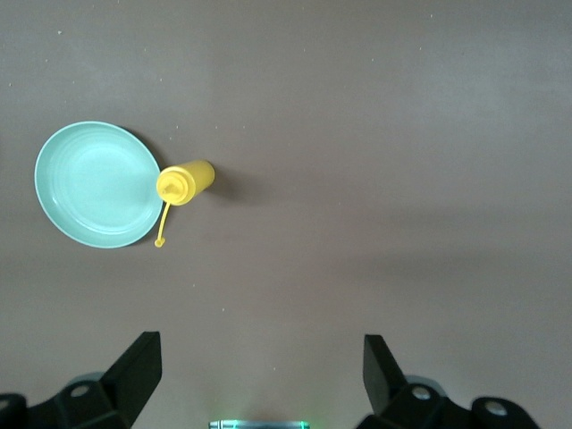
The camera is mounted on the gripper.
[INFO] gripper tip distance to the yellow bottle: 0.288 metres
